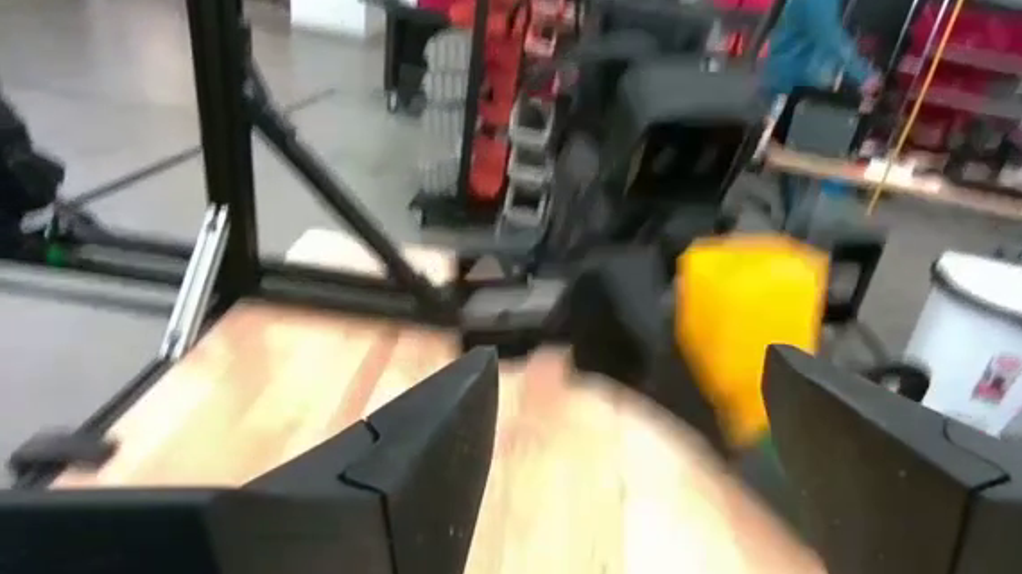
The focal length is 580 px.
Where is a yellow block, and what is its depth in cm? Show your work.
Location: (752, 286)
Opposite edges: (752, 235), (752, 440)
Size in the image = 440 − 235 = 205 px
Real size ≈ 7.1 cm
Depth = focal length × real size ÷ size in the image = 580 × 7.1 ÷ 205 = 20.1 cm
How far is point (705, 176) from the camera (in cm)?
24.9
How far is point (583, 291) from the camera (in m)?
0.236
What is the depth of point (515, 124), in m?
2.357
